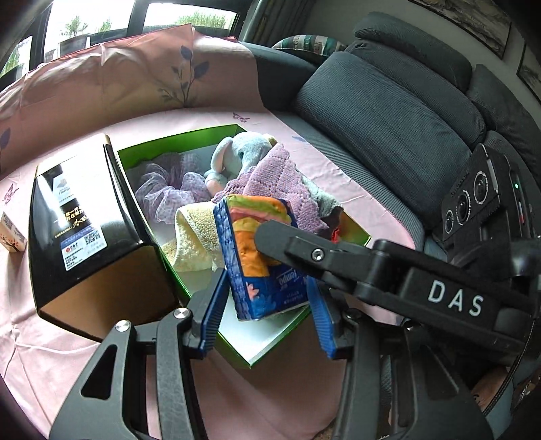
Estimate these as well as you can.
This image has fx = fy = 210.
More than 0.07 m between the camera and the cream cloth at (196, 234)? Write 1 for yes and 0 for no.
1
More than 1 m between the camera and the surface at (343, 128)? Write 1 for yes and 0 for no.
0
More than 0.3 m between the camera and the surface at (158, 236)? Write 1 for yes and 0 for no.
0
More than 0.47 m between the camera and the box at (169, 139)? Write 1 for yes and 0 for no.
0
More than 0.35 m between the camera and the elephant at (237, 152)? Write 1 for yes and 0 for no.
0
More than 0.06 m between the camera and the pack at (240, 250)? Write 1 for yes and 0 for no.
1
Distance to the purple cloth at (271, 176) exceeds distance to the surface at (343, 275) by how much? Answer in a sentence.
The purple cloth at (271, 176) sits deeper in the scene than the surface at (343, 275), by 0.104 m.
